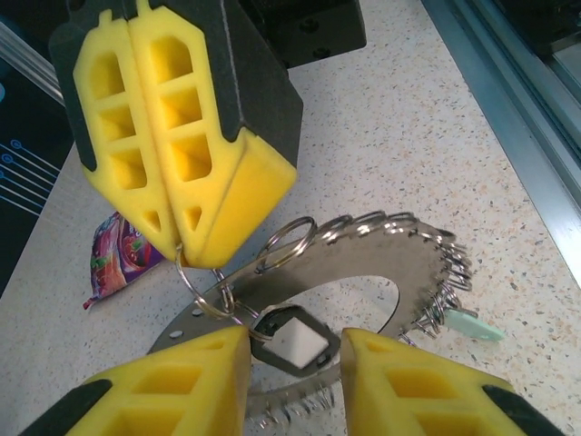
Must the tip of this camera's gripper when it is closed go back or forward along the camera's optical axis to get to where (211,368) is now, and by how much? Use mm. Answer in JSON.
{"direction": "back", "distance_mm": 24}

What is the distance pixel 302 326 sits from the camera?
10.8 centimetres

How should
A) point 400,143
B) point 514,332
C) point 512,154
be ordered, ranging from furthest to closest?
point 400,143 → point 512,154 → point 514,332

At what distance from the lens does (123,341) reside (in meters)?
0.364

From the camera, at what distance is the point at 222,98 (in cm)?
7.9

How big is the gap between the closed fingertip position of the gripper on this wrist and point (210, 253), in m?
0.033

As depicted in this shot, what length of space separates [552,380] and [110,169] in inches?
9.10

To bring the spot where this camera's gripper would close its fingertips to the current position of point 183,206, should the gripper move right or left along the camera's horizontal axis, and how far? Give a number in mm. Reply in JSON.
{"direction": "left", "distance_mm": 28}

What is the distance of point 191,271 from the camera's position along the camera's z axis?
1.201ft

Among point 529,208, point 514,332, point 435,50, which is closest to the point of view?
point 514,332

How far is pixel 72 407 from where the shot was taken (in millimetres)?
57

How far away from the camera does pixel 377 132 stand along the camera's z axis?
0.338 metres

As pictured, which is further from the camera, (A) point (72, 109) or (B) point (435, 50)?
(B) point (435, 50)

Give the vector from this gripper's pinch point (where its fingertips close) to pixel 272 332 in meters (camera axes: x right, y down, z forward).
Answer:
(-0.007, 0.001, 0.014)

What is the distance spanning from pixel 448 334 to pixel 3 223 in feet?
2.265

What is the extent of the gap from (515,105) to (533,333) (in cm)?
18.4

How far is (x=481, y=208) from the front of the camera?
25.1 cm

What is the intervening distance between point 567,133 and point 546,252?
0.321 ft

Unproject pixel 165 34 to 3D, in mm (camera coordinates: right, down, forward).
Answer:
(-29, -42, 81)

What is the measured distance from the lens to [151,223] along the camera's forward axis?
9.3cm

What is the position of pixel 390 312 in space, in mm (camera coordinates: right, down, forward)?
(70, 66, 246)

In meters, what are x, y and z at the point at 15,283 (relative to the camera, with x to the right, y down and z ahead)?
(-0.432, 0.104, 0.550)

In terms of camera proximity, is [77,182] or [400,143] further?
[77,182]

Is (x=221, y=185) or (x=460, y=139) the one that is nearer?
(x=221, y=185)

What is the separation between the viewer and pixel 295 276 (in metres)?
0.106

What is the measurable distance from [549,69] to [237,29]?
309 millimetres
